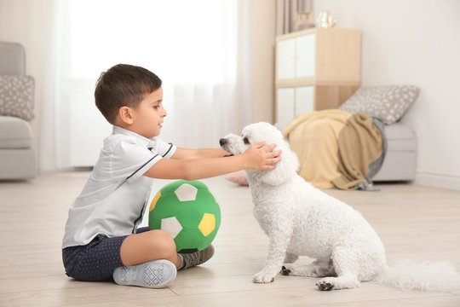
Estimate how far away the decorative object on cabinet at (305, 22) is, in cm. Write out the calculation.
Edge pixels: (295, 24), (314, 24)
Actual span ≈ 19.5 cm
Apparent span = 314 - 295 = 19 px
Focal length ≈ 600 px
Distance from the camera = focal length · actual span / apparent span = 600 · 19.5 / 19 = 615.8 cm
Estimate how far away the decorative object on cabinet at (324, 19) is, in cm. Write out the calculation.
Edge pixels: (316, 22), (335, 22)
Actual span ≈ 18.1 cm
Apparent span = 335 - 316 = 19 px
Distance from the camera = focal length · actual span / apparent span = 600 · 18.1 / 19 = 571.6 cm
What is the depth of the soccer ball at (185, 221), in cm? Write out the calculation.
Edge pixels: (185, 180), (185, 253)
Actual span ≈ 21.9 cm
Apparent span = 253 - 180 = 73 px
Distance from the camera = focal length · actual span / apparent span = 600 · 21.9 / 73 = 180.0 cm
